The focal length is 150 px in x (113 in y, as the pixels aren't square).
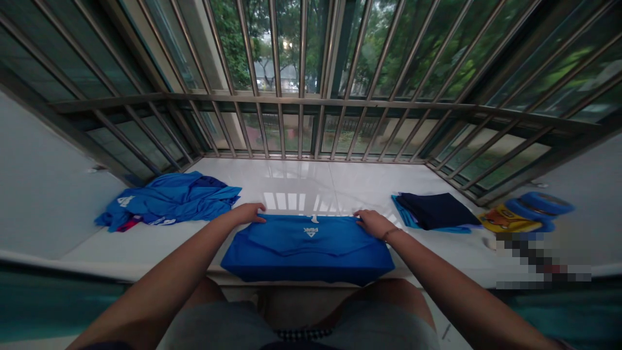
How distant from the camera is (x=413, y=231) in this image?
520 mm

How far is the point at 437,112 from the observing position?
2.387ft

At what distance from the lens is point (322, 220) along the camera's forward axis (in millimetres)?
552

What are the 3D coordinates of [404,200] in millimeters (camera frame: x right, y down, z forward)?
(403, 166, 620)

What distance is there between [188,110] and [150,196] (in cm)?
61.6

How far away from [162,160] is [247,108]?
0.52 meters

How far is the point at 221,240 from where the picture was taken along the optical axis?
0.37m

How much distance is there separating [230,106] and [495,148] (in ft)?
4.00

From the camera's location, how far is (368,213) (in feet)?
1.70

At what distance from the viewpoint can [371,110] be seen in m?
0.83

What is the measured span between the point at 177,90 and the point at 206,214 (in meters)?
0.71

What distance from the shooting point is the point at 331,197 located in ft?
3.95

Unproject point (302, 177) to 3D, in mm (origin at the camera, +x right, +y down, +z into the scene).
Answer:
(-33, 75, 1138)

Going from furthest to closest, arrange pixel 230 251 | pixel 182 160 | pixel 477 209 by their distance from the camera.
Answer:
1. pixel 182 160
2. pixel 477 209
3. pixel 230 251

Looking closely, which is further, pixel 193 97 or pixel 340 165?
pixel 340 165

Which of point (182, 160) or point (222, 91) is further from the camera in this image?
point (182, 160)

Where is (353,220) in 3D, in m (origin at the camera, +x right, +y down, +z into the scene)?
(0.176, 0.247, 0.562)

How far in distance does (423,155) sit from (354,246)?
35.58 inches

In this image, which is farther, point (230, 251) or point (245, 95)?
point (245, 95)

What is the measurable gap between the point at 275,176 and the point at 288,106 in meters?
0.60

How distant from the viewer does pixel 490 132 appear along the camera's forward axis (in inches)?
25.83

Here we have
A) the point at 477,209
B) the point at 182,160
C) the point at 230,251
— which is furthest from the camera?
the point at 182,160

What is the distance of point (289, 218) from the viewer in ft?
1.83
